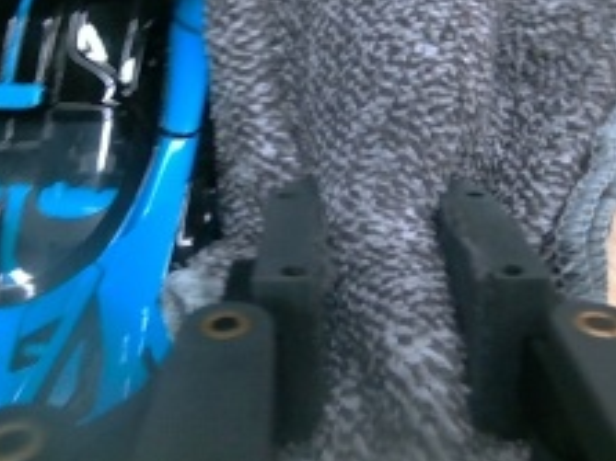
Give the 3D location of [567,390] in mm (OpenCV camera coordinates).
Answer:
(27, 16, 62)

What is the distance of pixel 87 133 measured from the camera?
102 mm

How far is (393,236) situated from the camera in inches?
3.29

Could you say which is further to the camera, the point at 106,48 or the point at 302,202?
the point at 106,48

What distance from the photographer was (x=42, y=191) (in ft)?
0.337

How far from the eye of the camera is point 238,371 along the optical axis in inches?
2.32

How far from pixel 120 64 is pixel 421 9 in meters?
0.054

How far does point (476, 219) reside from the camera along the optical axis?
0.263ft

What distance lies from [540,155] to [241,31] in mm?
52

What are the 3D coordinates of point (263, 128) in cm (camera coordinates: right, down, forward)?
(-0.7, -1.6, 9.1)

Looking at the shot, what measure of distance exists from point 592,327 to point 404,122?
37 mm

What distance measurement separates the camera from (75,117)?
10.2 cm

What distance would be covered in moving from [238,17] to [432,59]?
0.032m

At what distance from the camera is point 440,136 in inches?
3.41

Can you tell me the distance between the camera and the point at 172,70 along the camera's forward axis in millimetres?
109

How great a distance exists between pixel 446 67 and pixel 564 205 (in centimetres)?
3.0

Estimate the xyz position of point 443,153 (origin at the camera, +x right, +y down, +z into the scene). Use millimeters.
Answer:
(20, -11, 87)

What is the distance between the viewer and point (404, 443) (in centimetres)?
7.6

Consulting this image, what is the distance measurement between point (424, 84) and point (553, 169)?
2.7 cm
